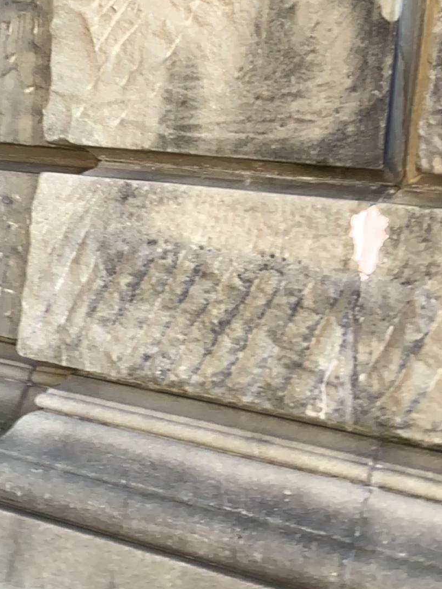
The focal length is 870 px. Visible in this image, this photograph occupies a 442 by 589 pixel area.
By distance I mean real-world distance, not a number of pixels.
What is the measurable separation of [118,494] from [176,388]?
0.25 m

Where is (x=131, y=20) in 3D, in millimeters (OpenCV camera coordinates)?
(-201, -614, 1891)

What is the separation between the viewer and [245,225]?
182 cm

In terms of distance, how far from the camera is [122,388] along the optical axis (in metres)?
2.06

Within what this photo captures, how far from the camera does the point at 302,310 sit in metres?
1.78

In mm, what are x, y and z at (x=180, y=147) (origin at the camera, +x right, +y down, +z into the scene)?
(-89, -322, 1879)

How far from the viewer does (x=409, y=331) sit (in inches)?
67.4

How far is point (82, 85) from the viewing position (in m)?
1.95

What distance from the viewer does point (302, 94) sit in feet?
5.77

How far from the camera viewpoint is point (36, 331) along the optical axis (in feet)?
6.51

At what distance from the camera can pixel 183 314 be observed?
1874mm

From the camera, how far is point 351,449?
72.8 inches

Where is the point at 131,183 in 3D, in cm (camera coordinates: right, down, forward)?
(-21, -25, 196)
